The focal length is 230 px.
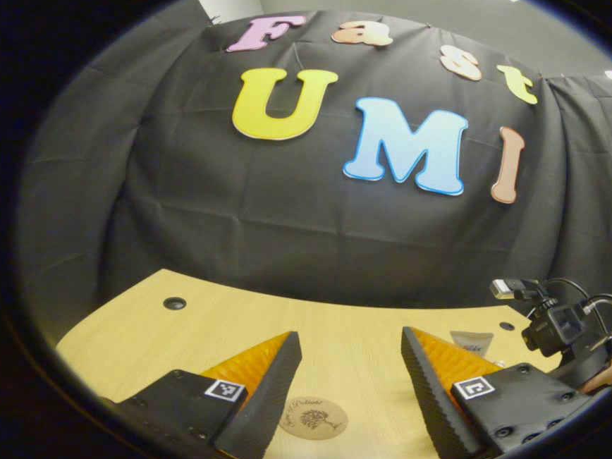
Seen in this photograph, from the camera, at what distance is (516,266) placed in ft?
2.070

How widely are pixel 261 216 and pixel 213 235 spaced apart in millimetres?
190

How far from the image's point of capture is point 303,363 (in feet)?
1.156

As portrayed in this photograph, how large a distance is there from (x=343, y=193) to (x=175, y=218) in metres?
0.614

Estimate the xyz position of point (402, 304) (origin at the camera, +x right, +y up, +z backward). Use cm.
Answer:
(34.1, -31.5, -72.0)

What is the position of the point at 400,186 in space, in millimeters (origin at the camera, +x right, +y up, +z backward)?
(302, 161, -669)

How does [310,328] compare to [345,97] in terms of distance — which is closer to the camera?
[310,328]

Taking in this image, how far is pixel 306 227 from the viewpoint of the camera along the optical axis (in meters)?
0.721

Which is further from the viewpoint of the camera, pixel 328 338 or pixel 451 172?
pixel 451 172

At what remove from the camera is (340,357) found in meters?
0.377

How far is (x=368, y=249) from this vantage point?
705 millimetres

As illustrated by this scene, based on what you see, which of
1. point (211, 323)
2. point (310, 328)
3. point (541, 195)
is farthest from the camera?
point (541, 195)

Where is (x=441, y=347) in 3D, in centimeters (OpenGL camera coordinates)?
(7.3, -7.8, -9.4)

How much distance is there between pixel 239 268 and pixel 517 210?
1.103 metres

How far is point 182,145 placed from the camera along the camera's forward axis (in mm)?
711

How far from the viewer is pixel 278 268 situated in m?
0.740

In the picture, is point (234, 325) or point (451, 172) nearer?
point (234, 325)

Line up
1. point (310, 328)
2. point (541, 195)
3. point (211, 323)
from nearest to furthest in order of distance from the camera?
point (211, 323) < point (310, 328) < point (541, 195)

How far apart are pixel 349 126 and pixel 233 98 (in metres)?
0.465

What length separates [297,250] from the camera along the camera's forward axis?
2.393 feet

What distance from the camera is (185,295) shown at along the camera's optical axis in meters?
0.524

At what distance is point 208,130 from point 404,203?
0.760 m

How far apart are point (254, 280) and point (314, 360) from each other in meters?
0.438
